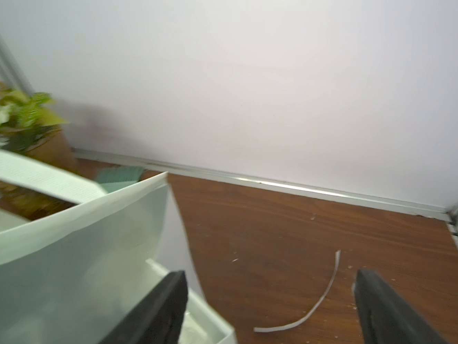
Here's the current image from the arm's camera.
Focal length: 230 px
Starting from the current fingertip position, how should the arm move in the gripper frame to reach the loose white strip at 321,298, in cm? Right: 10.6 cm, then down: 31.2 cm, then forward: 20.0 cm
